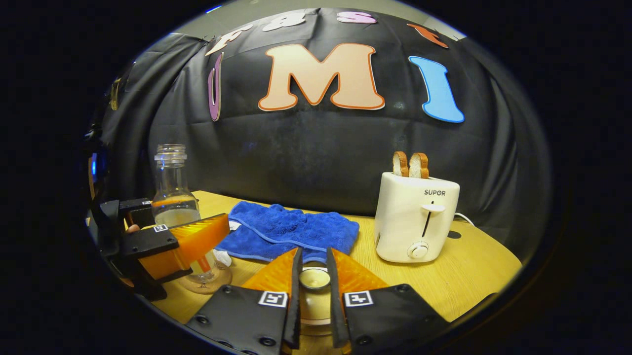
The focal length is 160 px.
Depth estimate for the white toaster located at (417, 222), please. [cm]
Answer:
20.1
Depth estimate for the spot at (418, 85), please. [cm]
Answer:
32.5
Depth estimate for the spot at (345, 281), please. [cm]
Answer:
7.7
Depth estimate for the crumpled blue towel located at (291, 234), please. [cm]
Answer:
29.4
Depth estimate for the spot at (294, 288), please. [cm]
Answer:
7.0
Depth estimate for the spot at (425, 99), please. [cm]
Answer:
33.2
